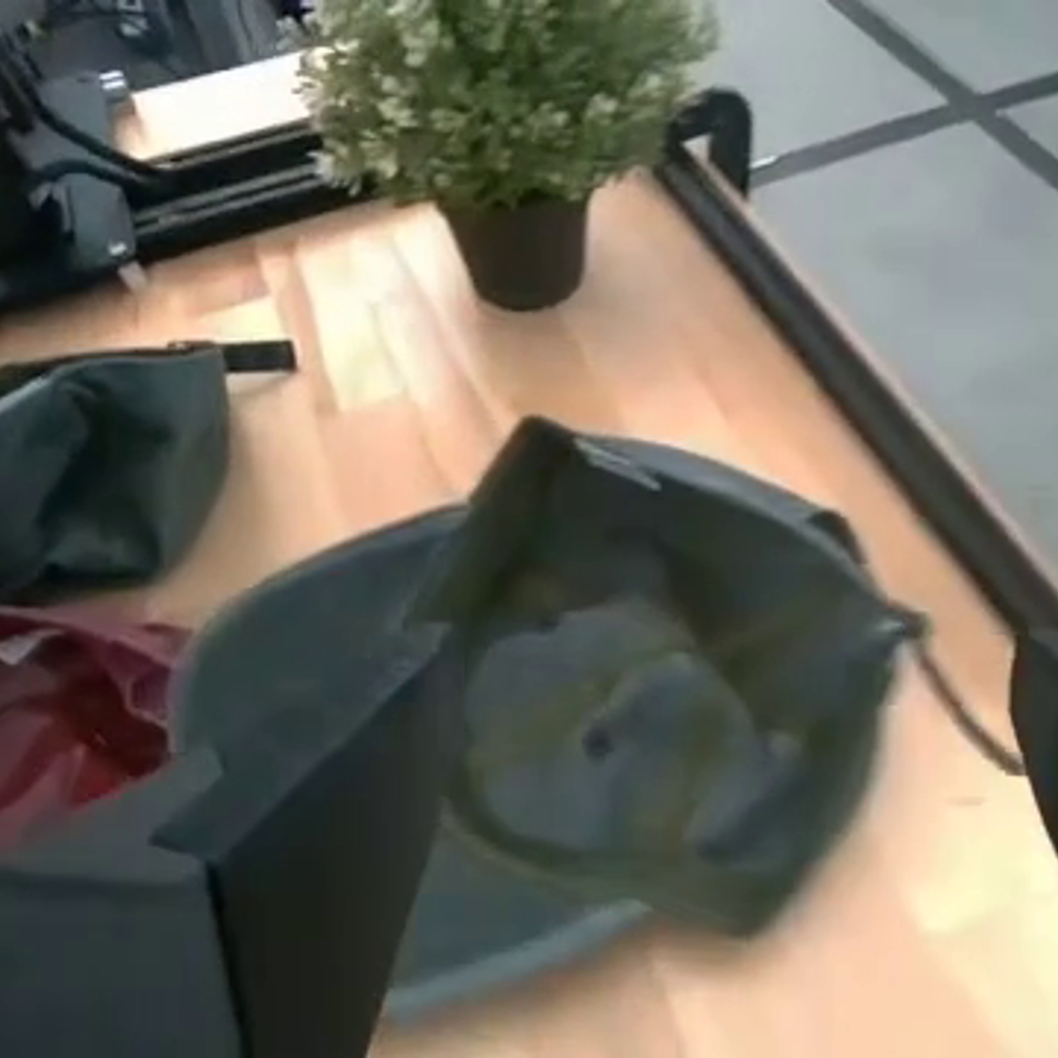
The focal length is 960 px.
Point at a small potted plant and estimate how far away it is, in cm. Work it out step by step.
Location: (506, 119)
Opposite edges: (318, 155), (659, 155)
Span in the image = 659 - 318 = 341 px
Physical span ≈ 14.7 cm
Distance from the camera = focal length × physical span / span in the image = 960 × 14.7 / 341 = 41.4 cm
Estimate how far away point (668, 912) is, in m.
0.335
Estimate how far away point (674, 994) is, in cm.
32.7
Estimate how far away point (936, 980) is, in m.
0.327
